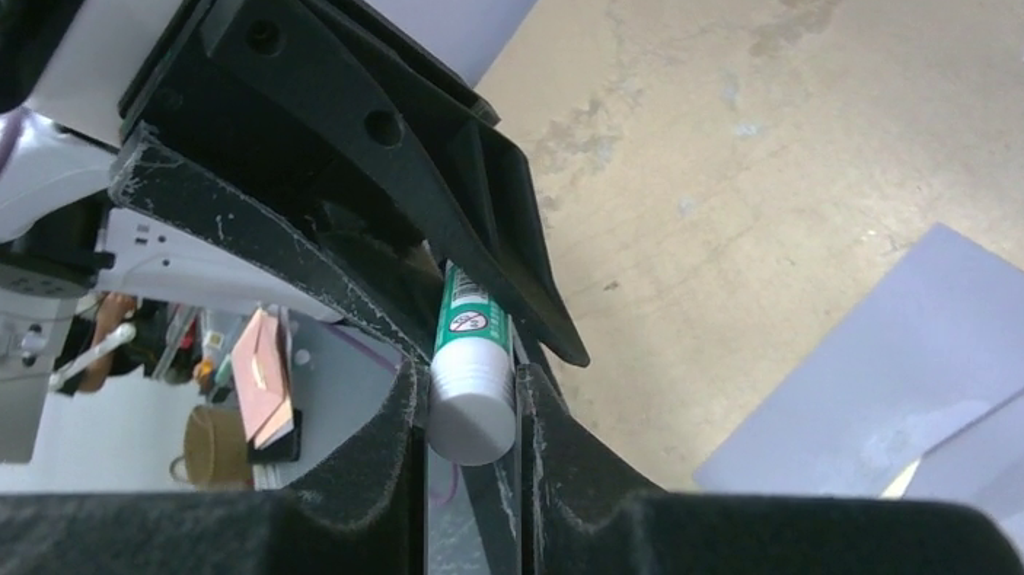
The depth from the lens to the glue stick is 141 mm.
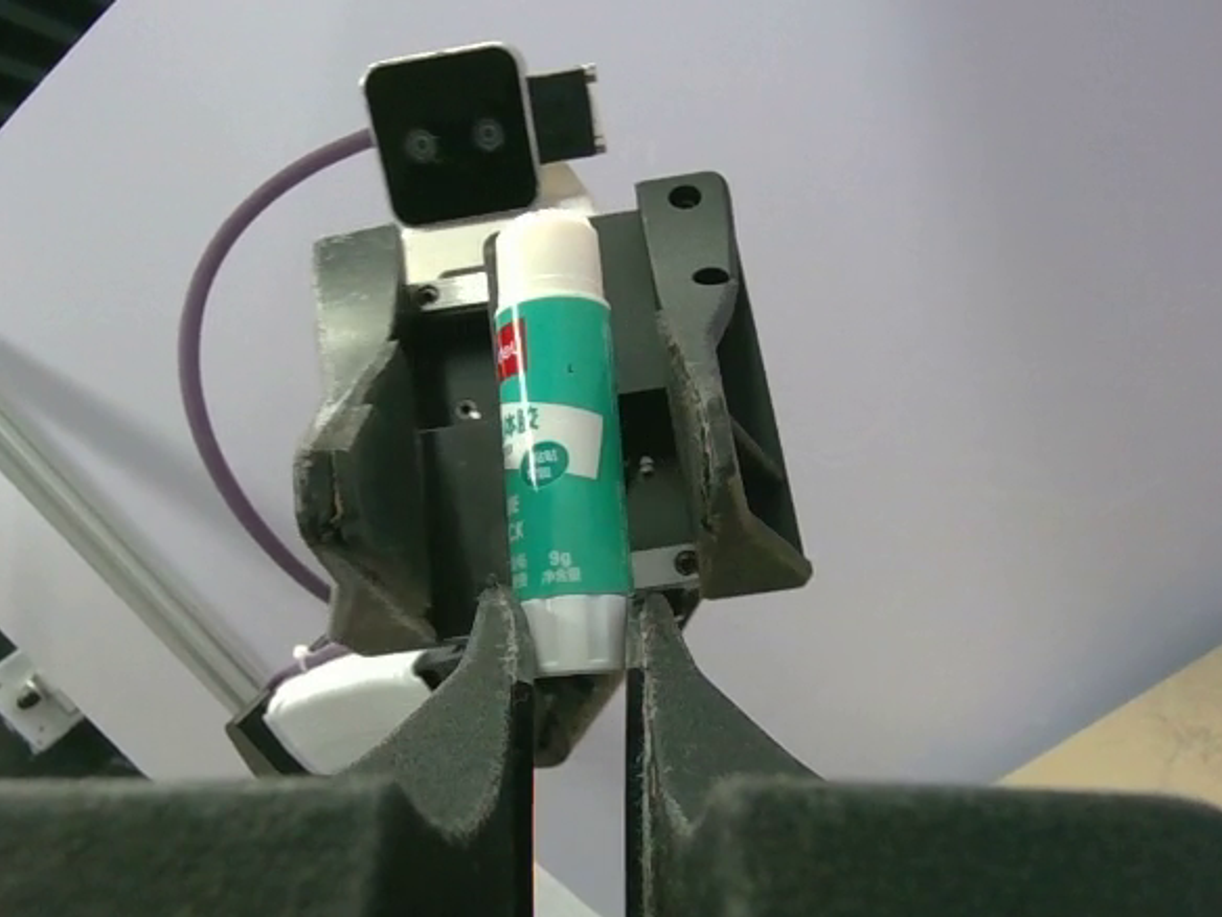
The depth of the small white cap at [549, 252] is 153 mm.
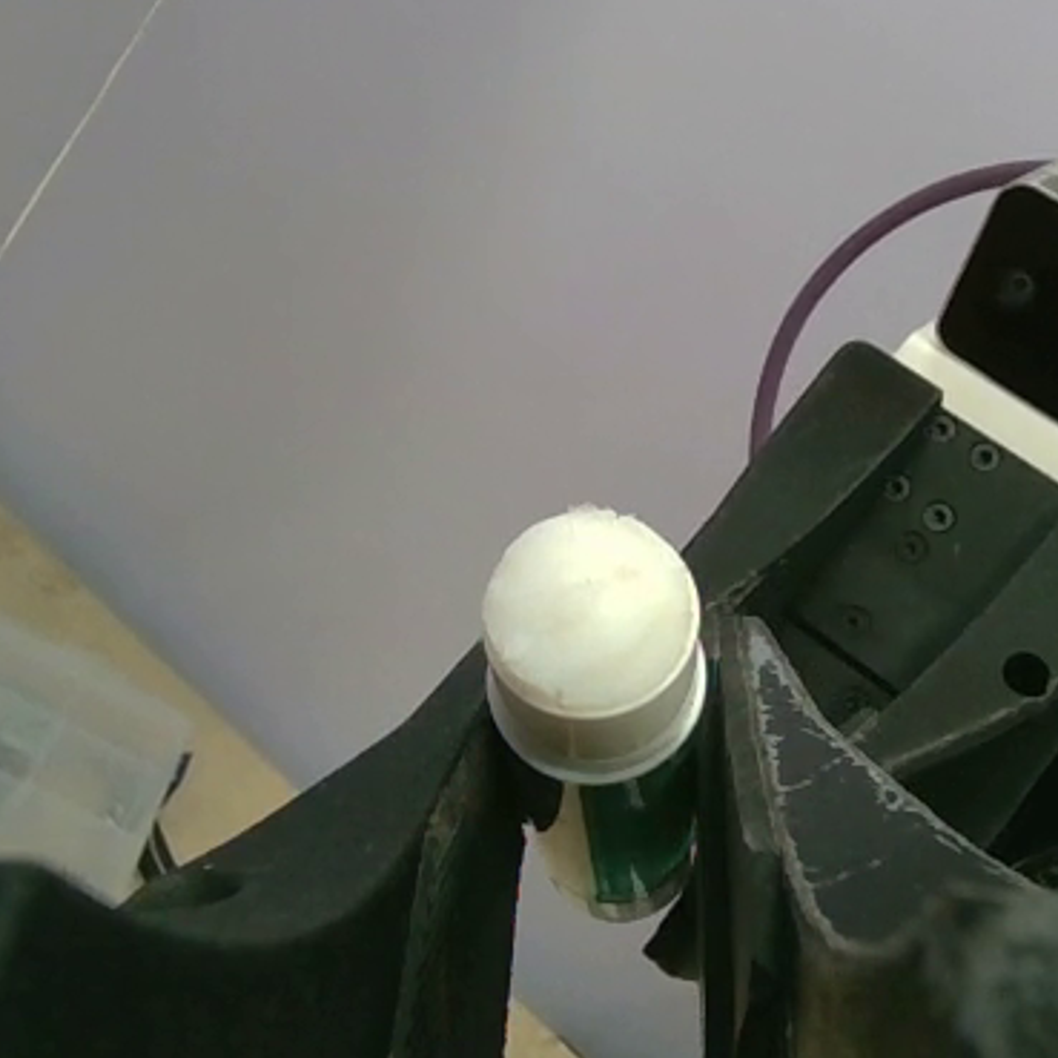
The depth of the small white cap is 99 mm.
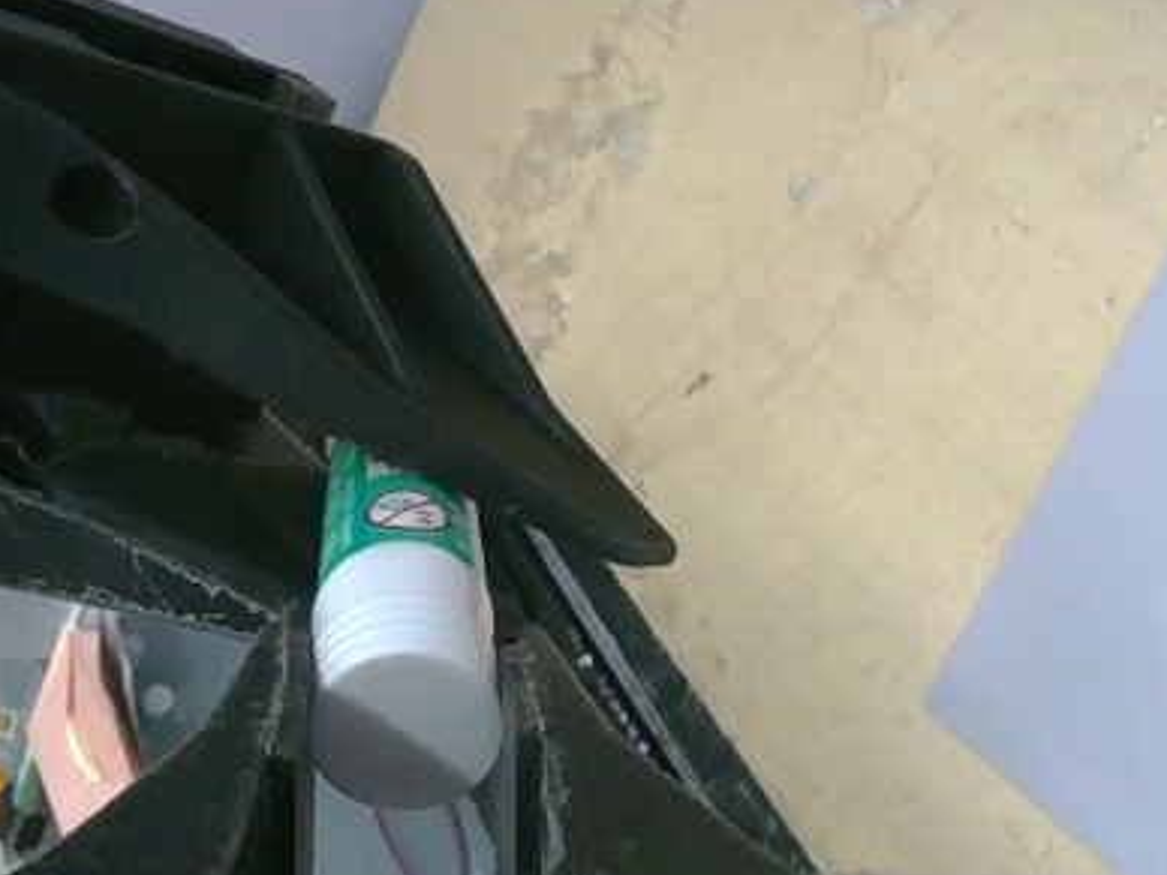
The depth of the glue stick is 125 mm.
